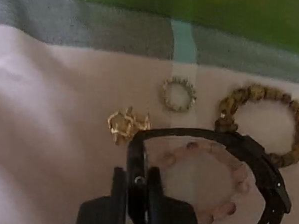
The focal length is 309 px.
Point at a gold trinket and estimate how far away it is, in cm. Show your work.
Location: (129, 125)
Opposite edges: (110, 131), (149, 117)
Span in the image = √((149 - 110)² + (131 - 117)²) = 41 px
Actual span ≈ 2.3 cm
Distance = focal length · actual span / span in the image = 309 · 2.3 / 41 = 17.3 cm
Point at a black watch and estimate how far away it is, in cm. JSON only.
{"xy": [259, 175], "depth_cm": 14.0}
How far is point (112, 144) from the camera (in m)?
0.164
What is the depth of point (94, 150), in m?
0.161
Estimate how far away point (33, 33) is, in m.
0.179
